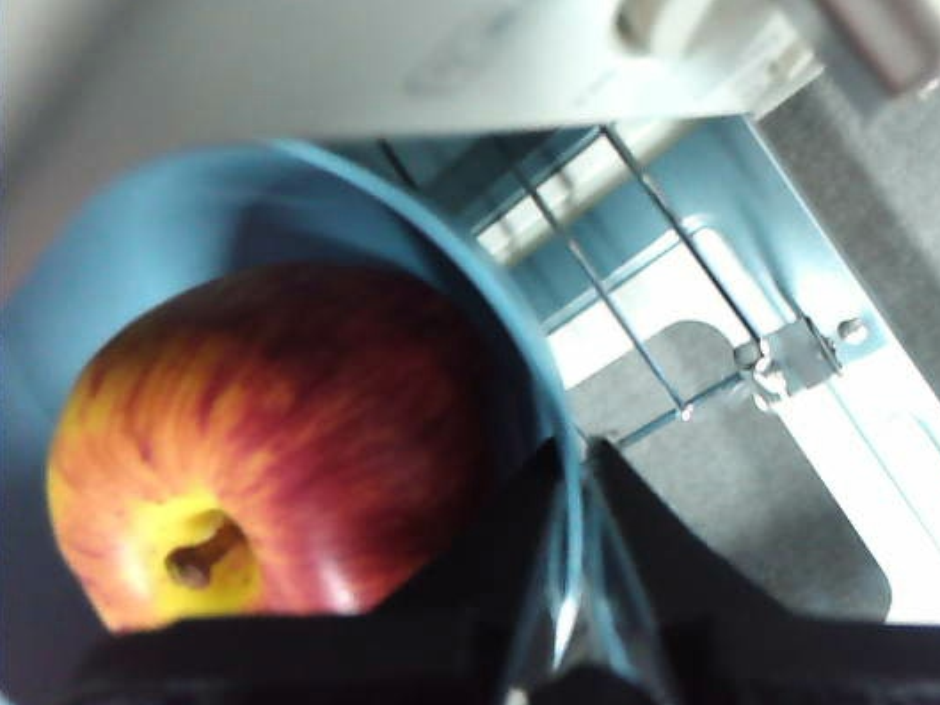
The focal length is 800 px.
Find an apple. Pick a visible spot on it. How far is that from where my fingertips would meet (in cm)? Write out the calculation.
Where the fingertips would meet: pixel (578, 460), depth ≈ 13.4 cm
Apple: pixel (270, 450), depth ≈ 11.1 cm
Ahead = object depth - fingertip depth = 11.1 - 13.4 = -2.3 cm
Right of the fingertips ≈ -4.2 cm
Down from the fingertips ≈ -0.6 cm
Straight-line distance = sqrt(ahead^2 + right^2 + down^2) = sqrt((-2.3)^2 + (-4.2)^2 + (-0.6)^2) = 4.8 cm
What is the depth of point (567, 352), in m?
0.217
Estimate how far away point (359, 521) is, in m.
0.111
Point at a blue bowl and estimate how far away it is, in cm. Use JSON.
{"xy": [192, 219], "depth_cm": 14.7}
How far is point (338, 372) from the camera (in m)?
0.117
